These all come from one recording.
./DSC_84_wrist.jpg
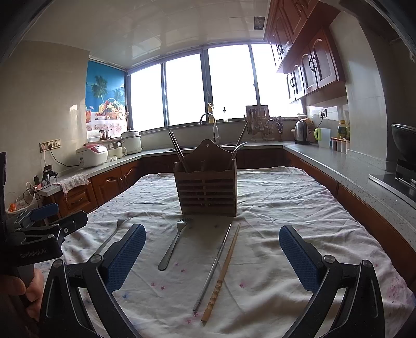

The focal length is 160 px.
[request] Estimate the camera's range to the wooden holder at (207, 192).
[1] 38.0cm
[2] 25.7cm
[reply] [1] 38.0cm
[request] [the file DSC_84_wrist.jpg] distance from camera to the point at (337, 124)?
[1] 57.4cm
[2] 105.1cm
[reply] [2] 105.1cm
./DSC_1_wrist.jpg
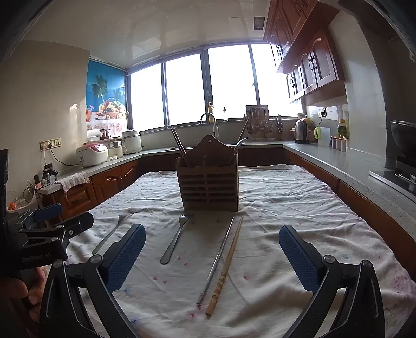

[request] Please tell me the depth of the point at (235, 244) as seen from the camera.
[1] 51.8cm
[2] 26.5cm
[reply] [2] 26.5cm
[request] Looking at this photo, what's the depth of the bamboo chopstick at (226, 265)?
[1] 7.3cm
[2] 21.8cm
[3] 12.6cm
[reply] [2] 21.8cm
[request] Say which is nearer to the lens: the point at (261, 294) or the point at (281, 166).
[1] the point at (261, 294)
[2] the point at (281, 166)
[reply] [1] the point at (261, 294)
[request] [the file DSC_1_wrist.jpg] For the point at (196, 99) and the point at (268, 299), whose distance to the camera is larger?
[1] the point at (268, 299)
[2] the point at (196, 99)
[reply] [2] the point at (196, 99)
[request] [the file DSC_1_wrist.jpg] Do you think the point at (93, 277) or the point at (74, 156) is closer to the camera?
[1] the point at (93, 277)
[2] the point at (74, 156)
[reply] [1] the point at (93, 277)
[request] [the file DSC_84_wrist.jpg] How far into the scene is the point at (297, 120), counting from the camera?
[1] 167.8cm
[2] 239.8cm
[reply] [1] 167.8cm
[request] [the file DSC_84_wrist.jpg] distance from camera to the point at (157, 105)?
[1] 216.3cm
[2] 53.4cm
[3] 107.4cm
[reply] [1] 216.3cm
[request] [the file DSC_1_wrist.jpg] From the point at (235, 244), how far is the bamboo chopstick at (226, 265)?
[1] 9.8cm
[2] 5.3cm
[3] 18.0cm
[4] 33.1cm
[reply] [2] 5.3cm
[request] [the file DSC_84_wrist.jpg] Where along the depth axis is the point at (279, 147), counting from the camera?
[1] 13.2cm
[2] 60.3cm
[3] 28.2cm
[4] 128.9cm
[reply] [4] 128.9cm
